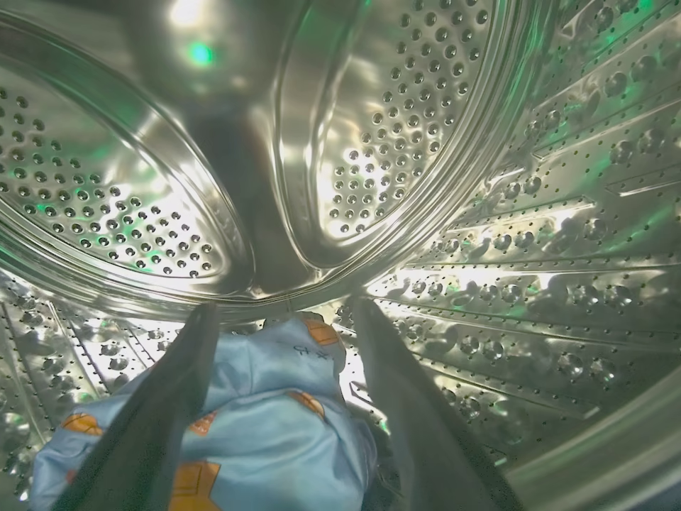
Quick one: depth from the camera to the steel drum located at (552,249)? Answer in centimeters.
24.9cm
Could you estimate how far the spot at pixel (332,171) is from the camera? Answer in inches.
12.2in
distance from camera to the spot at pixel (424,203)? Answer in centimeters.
32.5cm
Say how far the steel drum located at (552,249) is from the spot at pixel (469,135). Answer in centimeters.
11.0cm
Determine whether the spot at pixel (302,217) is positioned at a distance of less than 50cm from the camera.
yes
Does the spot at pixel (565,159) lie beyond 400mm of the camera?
no
